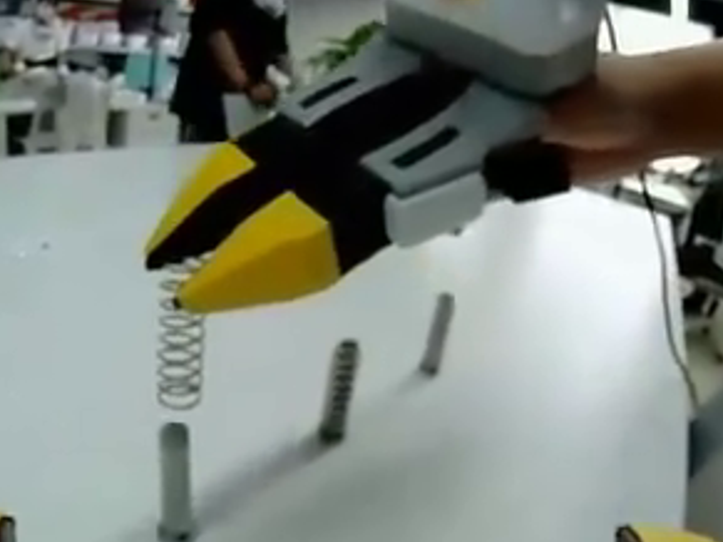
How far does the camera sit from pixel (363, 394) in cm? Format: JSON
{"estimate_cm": 33.1}
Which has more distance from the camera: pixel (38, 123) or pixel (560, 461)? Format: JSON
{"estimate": "pixel (38, 123)"}
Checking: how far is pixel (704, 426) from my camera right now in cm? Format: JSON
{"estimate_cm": 34.8}
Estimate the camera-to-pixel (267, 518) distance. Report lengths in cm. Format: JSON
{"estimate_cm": 21.5}
